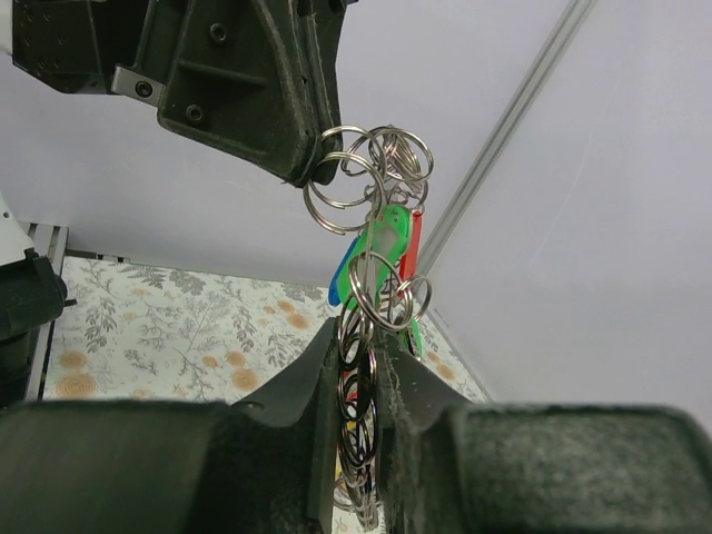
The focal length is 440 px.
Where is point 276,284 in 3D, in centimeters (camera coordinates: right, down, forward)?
(-16.0, 2.3, 83.5)

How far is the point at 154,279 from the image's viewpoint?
2.276ft

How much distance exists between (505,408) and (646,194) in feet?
2.563

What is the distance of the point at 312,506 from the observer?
7.0cm

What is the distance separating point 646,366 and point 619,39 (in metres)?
0.545

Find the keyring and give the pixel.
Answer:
(376,158)

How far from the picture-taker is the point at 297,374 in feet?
0.310

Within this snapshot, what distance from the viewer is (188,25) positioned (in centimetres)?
15.2

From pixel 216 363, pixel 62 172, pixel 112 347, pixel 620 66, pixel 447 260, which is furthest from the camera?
pixel 447 260

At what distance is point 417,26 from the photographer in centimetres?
72.3

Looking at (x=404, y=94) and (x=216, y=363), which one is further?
(x=404, y=94)

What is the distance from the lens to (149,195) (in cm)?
72.6

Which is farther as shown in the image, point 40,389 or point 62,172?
point 62,172

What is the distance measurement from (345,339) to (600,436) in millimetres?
111

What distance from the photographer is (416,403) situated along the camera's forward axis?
0.254 ft

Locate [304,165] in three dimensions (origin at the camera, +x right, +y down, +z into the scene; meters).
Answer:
(-0.016, -0.031, 0.128)

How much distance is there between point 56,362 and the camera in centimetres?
50.5

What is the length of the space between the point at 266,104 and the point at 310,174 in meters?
0.029
